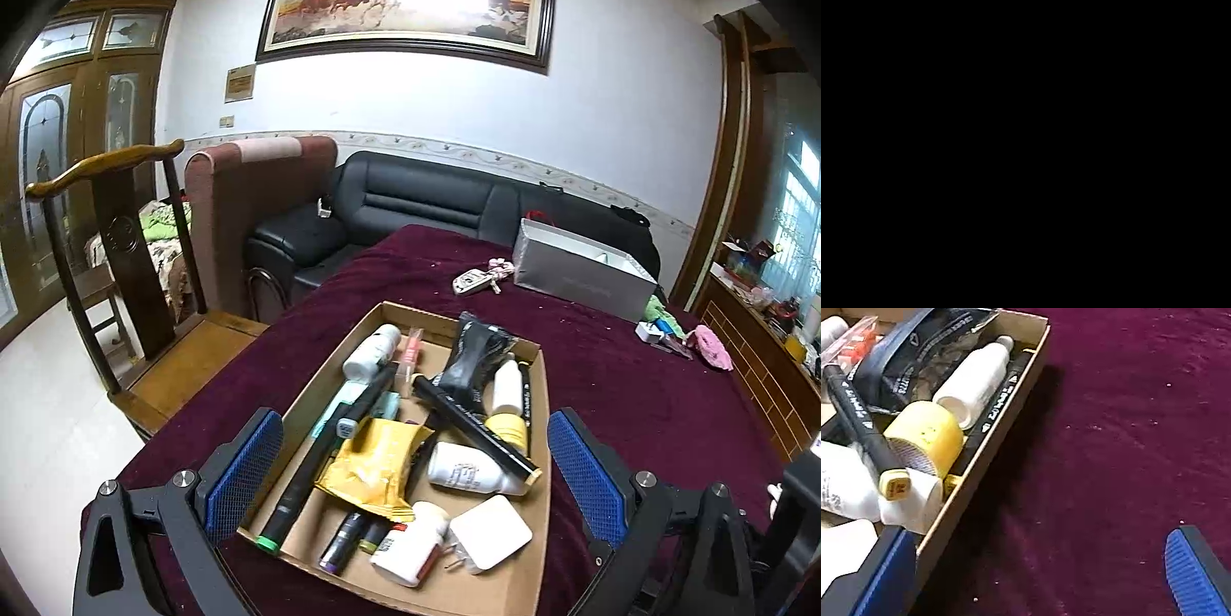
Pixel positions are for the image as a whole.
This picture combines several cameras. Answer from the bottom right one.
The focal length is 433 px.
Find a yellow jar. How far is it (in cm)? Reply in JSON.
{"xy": [923, 440], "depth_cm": 20.4}
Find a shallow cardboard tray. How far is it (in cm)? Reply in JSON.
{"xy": [956, 500], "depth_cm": 19.1}
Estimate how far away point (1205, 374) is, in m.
0.34
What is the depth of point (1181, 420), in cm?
29.3
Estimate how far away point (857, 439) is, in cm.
19.4
